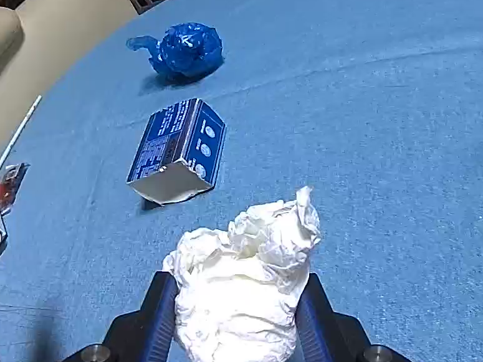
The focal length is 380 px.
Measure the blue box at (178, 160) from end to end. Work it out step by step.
Physical size ≈ 10.1 cm
Endpoints: (162, 203), (201, 100)
Apparent size = √((201 − 162)² + (203 − 100)²) = 110 px
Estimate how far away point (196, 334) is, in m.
0.098
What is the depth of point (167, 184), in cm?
31.9
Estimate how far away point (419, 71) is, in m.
0.298
